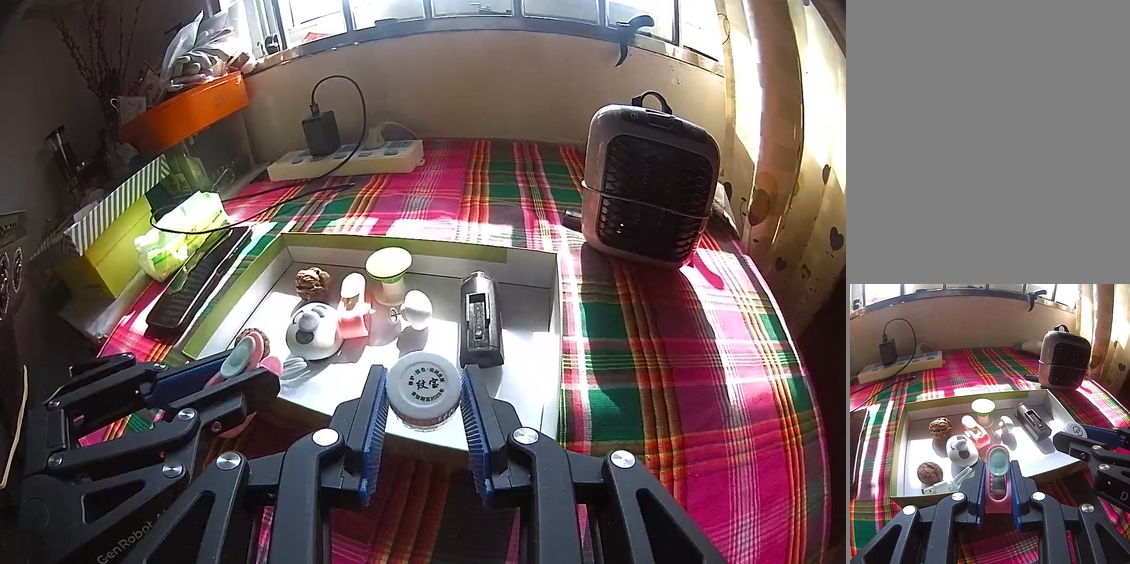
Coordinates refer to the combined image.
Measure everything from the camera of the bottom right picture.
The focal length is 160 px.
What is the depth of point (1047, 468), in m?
0.197
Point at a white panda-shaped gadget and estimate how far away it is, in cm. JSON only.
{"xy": [961, 451], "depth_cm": 18.1}
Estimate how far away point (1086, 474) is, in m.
0.194
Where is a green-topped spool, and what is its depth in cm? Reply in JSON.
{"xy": [983, 410], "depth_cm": 22.2}
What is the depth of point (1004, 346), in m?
0.556
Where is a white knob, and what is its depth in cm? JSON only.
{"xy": [1006, 425], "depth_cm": 21.9}
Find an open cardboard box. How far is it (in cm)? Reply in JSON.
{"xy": [971, 399], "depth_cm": 24.2}
